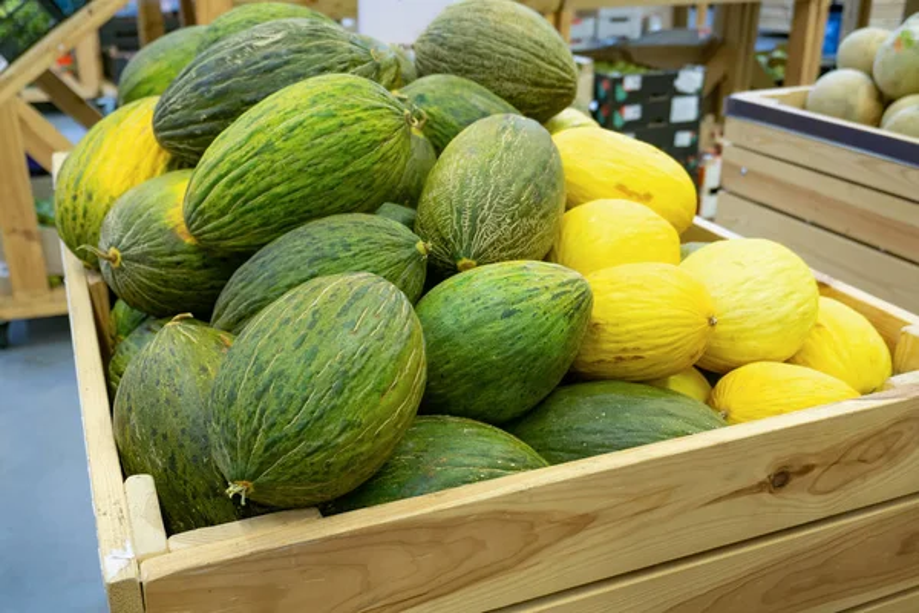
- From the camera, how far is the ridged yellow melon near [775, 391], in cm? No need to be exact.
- 148 cm.
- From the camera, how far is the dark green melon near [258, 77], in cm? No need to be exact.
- 160 cm.
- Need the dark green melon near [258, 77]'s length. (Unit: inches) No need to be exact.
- 11 in.
